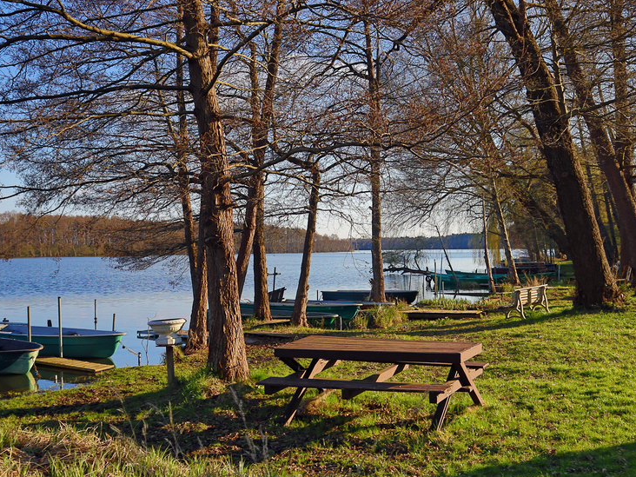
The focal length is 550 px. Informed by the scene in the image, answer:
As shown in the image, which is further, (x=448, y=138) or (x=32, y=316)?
(x=32, y=316)

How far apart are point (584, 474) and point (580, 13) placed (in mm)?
11316

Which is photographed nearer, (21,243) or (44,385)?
(21,243)

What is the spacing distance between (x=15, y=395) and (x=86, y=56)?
7732mm

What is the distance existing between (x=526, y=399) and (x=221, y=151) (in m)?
5.14

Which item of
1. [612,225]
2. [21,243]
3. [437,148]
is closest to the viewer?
[437,148]

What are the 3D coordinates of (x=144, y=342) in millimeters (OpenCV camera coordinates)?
(-6673, 4011, 21045)

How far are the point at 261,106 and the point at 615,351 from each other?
696cm

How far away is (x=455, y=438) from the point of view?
5.62m

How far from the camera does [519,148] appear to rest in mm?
16965

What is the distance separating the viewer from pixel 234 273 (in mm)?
8278

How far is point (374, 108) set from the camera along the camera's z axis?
6777 mm

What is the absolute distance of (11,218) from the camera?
852 centimetres

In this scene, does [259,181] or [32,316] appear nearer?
[259,181]

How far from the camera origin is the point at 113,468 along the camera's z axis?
407 cm

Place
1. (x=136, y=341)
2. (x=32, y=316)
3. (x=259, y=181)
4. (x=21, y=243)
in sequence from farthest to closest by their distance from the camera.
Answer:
(x=32, y=316), (x=136, y=341), (x=259, y=181), (x=21, y=243)

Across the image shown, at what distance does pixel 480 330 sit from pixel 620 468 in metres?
7.54

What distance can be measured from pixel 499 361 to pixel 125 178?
6492mm

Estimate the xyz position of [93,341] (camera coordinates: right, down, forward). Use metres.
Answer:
(-7.37, 3.39, 17.87)

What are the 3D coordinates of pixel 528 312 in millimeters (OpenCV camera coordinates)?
(5281, 1855, 14125)

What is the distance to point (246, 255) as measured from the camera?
14.9 metres

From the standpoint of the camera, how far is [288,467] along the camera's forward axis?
211 inches

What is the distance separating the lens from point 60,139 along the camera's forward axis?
24.4 feet
